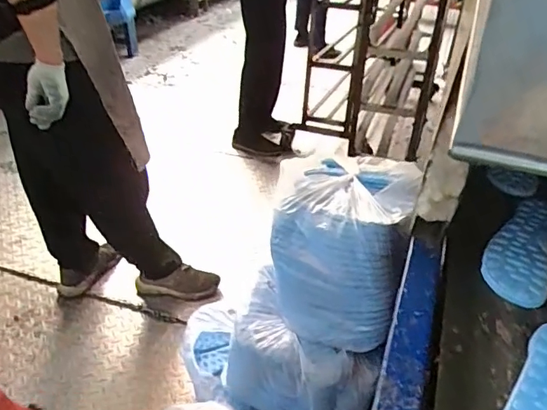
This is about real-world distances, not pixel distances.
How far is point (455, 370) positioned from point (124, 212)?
991mm

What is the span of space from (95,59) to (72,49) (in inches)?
4.02

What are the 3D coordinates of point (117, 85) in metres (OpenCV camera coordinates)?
(-0.357, -0.272, 1.120)

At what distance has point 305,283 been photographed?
85.8 cm

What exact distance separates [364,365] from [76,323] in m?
0.924

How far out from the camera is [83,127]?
3.759 feet

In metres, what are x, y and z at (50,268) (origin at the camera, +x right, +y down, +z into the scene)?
(-0.730, 0.207, 1.612)

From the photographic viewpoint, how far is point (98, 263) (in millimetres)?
1541

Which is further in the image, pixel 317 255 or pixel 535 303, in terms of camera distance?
pixel 317 255

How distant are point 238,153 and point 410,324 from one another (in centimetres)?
173.1

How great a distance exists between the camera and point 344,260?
807 mm

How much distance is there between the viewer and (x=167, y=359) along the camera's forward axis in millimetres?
1282

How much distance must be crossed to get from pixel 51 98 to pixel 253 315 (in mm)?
594

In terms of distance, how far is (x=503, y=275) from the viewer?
0.588m

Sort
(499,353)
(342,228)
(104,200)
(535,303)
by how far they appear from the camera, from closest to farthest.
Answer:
1. (499,353)
2. (535,303)
3. (342,228)
4. (104,200)

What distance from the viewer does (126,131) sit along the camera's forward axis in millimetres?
1219

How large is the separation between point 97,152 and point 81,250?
1.263 feet

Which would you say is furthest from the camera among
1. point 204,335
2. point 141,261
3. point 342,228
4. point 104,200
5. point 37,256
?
point 37,256

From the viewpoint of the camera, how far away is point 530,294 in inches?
22.31

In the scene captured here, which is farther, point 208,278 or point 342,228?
point 208,278

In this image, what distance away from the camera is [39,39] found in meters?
0.946

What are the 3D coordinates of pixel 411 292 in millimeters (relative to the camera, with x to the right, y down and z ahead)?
(162, 103, 565)

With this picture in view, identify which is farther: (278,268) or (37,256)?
(37,256)
